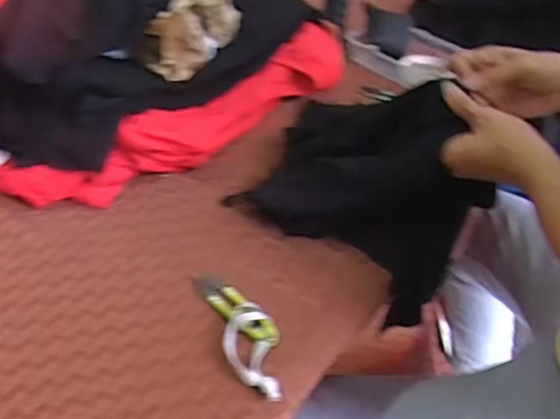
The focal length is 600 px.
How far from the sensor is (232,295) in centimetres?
50.8

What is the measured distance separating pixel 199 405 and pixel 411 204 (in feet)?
0.90

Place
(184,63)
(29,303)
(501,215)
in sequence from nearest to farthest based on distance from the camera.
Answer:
(29,303) < (184,63) < (501,215)

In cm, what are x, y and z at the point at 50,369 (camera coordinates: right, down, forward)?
(-17.3, 12.1, 45.1)

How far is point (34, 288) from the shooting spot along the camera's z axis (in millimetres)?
506

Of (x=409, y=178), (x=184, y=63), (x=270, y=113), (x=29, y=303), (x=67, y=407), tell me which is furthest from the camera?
(x=270, y=113)

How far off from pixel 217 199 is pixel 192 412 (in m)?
0.24

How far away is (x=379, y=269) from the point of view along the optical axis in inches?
22.18

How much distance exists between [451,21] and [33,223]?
2.922 ft

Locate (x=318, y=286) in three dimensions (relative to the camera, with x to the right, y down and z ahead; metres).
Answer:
(0.034, 0.067, 0.520)

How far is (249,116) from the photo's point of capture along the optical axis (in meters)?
0.73

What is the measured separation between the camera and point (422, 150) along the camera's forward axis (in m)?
0.56

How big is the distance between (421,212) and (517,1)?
845 millimetres

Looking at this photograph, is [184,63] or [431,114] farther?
[184,63]

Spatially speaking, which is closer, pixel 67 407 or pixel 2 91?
pixel 67 407

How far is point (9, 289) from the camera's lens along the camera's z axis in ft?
1.65

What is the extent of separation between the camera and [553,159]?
1.652 ft

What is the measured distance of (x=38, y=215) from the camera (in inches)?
22.14

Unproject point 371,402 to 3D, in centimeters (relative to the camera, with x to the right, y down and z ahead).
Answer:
(9.6, 20.3, 62.9)

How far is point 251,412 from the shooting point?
1.397 feet

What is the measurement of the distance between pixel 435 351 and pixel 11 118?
787 mm

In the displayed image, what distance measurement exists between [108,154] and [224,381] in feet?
0.86

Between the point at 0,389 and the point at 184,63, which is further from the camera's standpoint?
the point at 184,63
